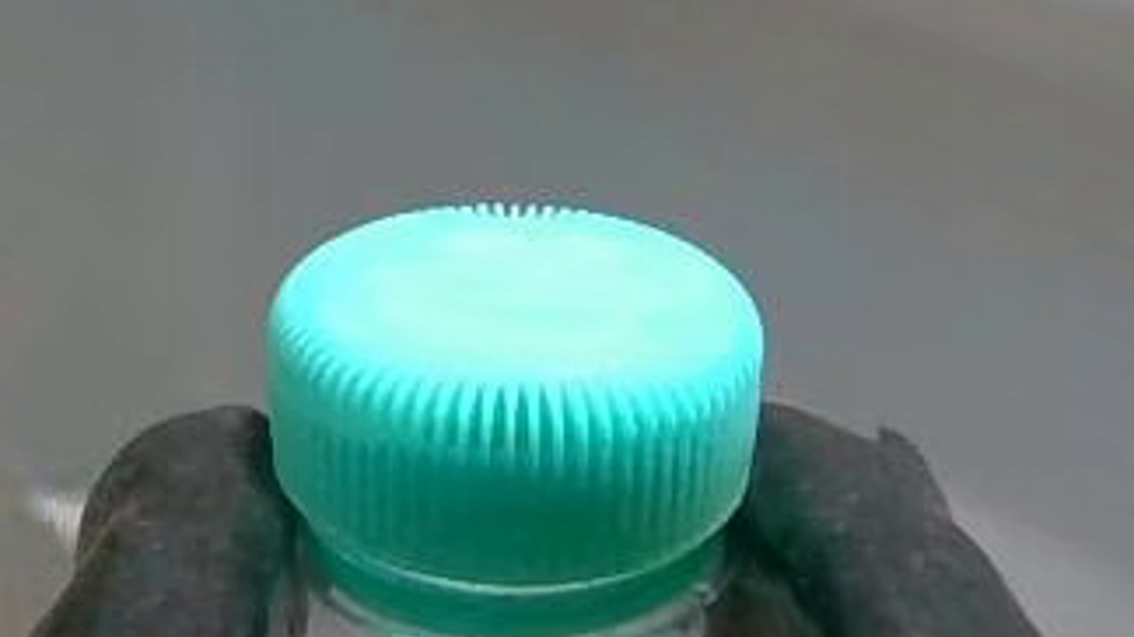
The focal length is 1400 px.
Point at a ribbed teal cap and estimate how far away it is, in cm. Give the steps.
Pixel: (512, 390)
Endpoints: (274, 425), (754, 425)
Span in pixels = 754 − 274 = 480 px
Actual span ≈ 2.8 cm
Depth = focal length × actual span ÷ span in pixels = 1400 × 2.8 ÷ 480 = 8.2 cm
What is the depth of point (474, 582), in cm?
7.7
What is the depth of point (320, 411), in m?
0.079
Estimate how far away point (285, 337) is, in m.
0.082
